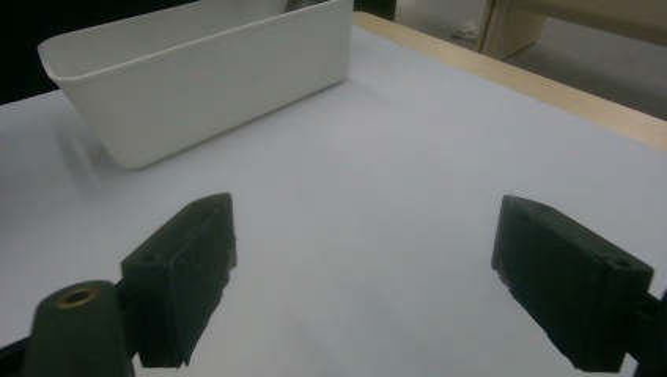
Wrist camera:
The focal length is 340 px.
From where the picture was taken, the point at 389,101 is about 37.5 cm away.
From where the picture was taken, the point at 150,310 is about 6.5 cm away.
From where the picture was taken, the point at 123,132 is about 27.5 cm away.
